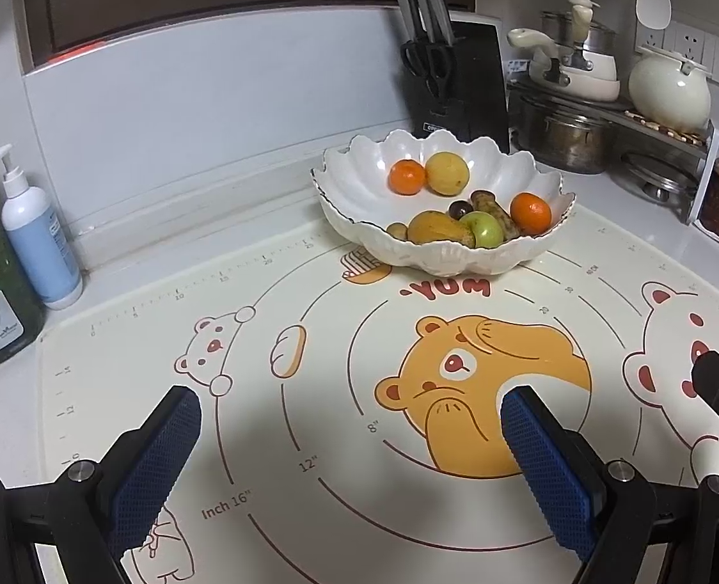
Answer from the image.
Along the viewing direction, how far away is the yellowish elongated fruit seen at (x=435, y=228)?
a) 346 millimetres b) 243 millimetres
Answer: a)
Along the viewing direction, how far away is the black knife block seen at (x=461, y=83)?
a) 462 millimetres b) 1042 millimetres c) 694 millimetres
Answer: a)
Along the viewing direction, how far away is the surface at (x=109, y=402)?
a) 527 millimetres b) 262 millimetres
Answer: b)
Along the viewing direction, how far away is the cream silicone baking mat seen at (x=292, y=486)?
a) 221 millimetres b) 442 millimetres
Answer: a)
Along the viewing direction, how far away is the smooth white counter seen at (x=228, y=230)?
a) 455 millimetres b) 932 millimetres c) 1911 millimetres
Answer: a)
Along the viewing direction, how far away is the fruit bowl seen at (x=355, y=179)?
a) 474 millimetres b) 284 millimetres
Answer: a)
